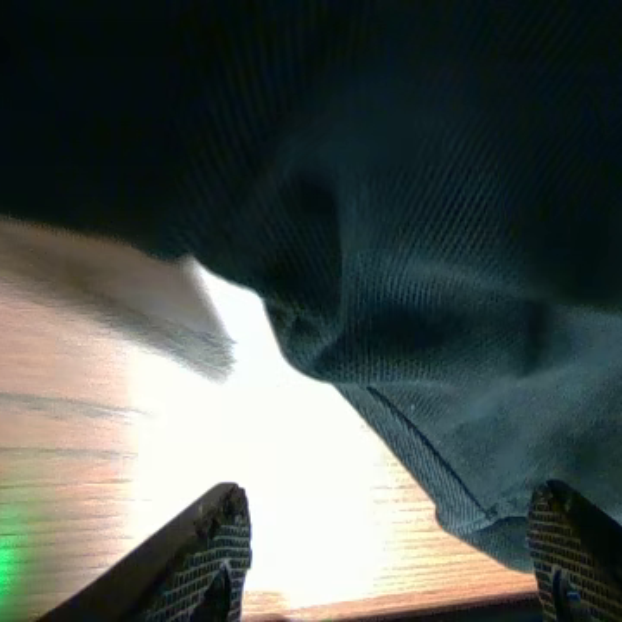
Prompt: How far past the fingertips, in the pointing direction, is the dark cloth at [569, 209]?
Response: Looks like 1.3 cm.

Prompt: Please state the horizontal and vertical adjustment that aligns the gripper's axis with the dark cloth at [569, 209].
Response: In the gripper's own frame, pointing the fingers straight at the dark cloth at [569, 209] calls for a shift of 2.8 cm to the right and 4.9 cm up.

